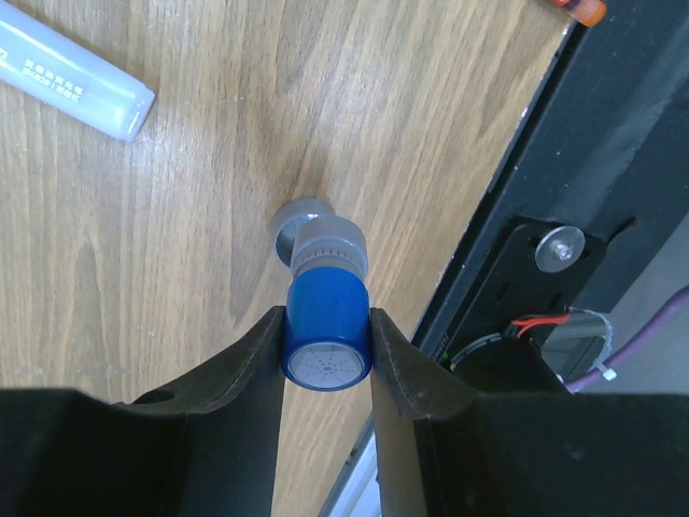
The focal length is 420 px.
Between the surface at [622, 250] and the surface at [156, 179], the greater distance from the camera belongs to the surface at [622, 250].
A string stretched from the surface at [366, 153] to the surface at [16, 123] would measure 14 cm.
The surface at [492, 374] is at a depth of 24 cm.
